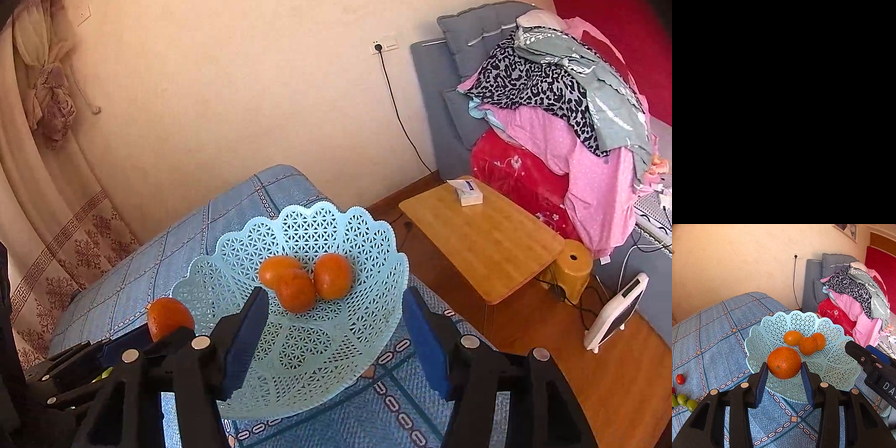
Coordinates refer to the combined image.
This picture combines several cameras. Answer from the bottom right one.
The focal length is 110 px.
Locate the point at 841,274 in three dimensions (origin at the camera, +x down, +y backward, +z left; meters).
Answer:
(-0.826, -1.088, -0.757)

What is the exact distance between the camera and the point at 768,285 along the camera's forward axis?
3.695 feet

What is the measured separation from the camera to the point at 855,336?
0.964 m

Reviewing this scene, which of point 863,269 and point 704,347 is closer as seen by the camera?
point 704,347

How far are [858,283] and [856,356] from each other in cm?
126.2

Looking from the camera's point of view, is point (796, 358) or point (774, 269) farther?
point (774, 269)

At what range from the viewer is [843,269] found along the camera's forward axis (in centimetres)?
109.8

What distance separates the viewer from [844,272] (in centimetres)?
107.1

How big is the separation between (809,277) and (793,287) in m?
0.258

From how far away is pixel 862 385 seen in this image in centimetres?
16.8

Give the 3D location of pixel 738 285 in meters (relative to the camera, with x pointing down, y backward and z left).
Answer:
(-0.519, -0.929, 0.473)

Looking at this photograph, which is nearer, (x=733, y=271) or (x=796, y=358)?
(x=796, y=358)

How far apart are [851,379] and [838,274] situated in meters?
1.456

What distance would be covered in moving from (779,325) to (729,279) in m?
0.947

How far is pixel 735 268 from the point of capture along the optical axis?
0.798 metres

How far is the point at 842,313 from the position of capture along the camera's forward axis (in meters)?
1.092

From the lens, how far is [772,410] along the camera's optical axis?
0.480 feet

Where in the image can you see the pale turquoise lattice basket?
[833, 369]
